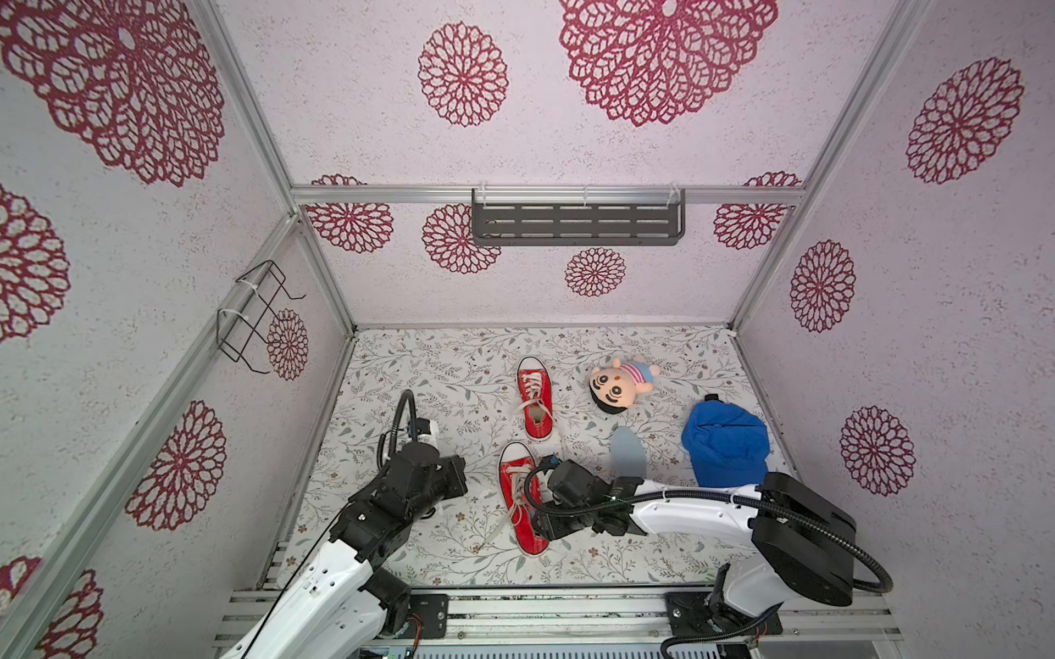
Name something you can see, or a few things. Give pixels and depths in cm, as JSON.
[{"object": "cartoon boy plush doll", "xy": [614, 387], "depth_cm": 98.7}]
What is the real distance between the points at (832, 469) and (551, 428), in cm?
62.8
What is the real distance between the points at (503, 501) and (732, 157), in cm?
90.6
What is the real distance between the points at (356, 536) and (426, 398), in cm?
55.7
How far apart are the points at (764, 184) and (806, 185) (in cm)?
9.0
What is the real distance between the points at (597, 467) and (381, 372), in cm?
63.2
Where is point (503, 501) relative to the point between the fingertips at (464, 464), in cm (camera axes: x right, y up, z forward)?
7.1, -10.0, 8.5
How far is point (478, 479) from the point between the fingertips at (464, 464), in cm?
15.2
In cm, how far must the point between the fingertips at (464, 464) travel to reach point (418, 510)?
19.2
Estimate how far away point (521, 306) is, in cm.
123.8
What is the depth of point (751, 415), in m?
1.028
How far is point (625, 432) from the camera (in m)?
1.013
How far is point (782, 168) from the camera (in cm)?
92.9
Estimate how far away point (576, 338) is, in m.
1.216
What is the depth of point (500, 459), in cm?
92.5
